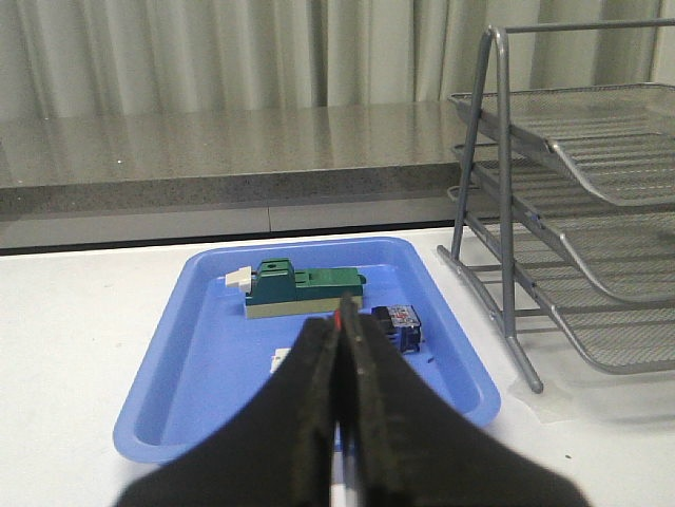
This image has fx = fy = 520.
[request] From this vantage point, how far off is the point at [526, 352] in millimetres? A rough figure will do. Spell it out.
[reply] Four hundred sixty-one millimetres
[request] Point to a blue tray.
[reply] [191, 360]
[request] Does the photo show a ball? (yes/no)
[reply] No
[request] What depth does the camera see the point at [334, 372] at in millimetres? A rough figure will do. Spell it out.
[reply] Ninety-nine millimetres
